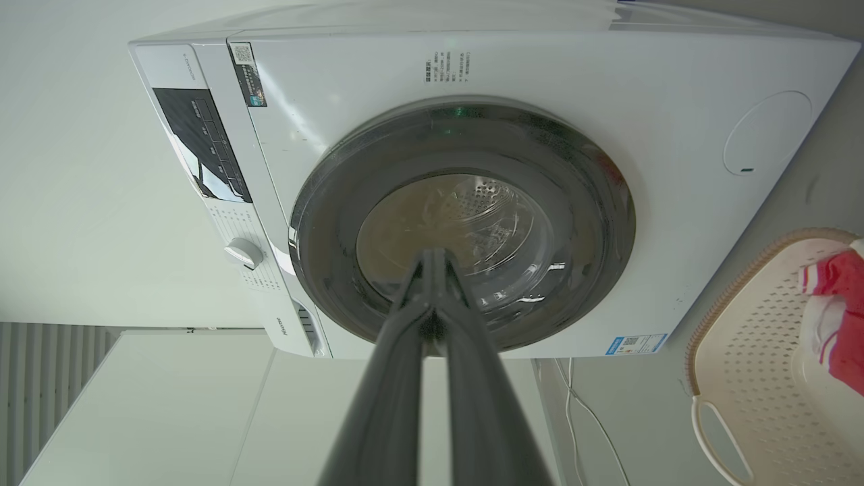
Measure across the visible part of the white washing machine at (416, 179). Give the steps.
Actual size ≈ 81.0 cm
Opposite edges: (192, 182), (778, 176)
Size in pixels = sqrt((778 - 192)^2 + (182 - 176)^2) = 586 px
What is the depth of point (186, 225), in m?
1.17
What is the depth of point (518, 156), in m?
0.38
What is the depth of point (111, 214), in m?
1.15
